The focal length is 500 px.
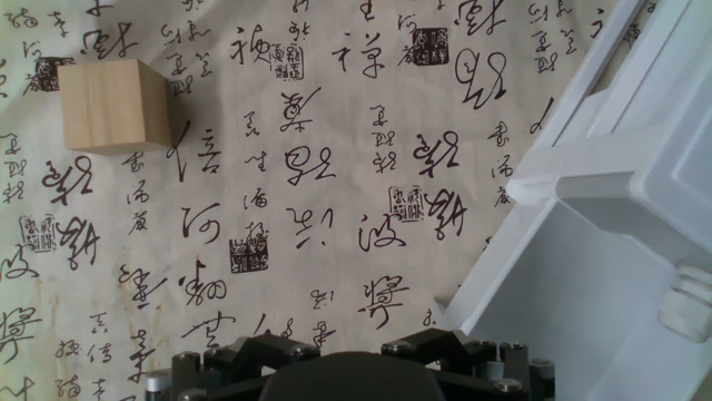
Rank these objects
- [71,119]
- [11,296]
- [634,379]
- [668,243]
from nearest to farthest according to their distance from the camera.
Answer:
[668,243] → [71,119] → [634,379] → [11,296]

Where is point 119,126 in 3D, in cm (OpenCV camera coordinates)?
(-17.1, -5.0, 35.9)

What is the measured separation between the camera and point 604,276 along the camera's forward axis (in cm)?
40.9

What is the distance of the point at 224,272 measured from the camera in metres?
0.42

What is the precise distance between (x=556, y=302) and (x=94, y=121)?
380 millimetres

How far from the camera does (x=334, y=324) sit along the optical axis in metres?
0.42

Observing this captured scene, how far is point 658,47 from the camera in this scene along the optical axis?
31.2cm

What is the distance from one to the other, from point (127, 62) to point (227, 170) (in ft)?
0.36

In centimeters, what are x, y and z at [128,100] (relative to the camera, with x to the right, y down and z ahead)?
(-16.5, -6.8, 36.0)

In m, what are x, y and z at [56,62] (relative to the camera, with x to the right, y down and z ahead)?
(-0.241, -0.106, 0.400)

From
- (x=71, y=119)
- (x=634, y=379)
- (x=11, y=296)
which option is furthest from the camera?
(x=11, y=296)

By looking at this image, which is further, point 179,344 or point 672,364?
point 179,344

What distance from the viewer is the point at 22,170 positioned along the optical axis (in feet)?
1.36

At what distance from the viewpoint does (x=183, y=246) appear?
1.368 ft

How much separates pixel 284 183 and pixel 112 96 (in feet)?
0.46

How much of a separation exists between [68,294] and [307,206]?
0.685ft

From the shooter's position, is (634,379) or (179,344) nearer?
(634,379)

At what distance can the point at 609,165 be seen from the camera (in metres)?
0.27

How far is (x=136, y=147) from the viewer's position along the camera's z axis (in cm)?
38.2

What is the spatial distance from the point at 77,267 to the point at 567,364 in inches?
16.19

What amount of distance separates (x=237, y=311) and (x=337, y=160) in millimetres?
150

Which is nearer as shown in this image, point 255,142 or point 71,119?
point 71,119

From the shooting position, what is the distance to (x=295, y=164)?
419mm
